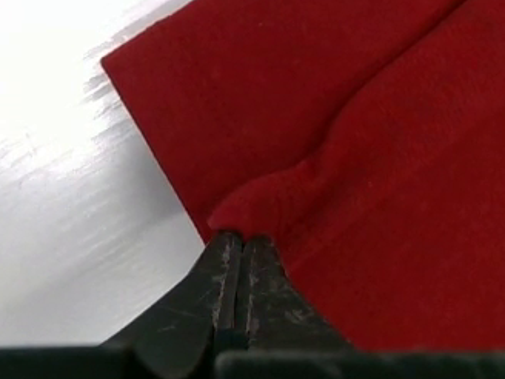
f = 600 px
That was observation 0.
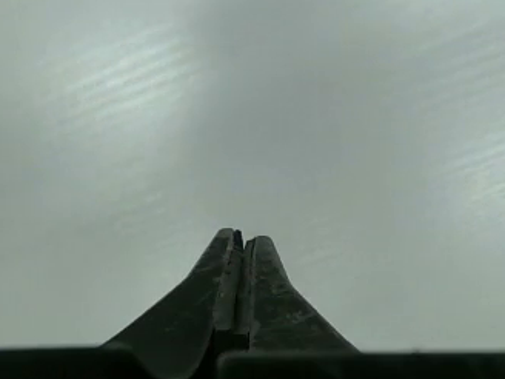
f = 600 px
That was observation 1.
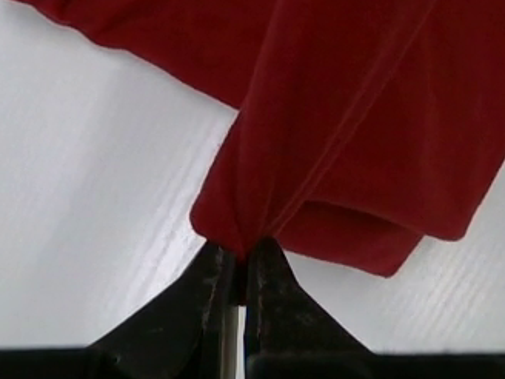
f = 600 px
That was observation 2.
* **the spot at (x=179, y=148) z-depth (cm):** 28.7
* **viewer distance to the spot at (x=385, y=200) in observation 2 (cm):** 26.2
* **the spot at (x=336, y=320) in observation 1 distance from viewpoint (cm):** 25.2
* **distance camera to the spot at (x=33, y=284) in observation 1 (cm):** 24.5
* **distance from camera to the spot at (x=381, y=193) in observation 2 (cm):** 26.1
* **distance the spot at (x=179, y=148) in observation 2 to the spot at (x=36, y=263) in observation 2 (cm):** 9.1
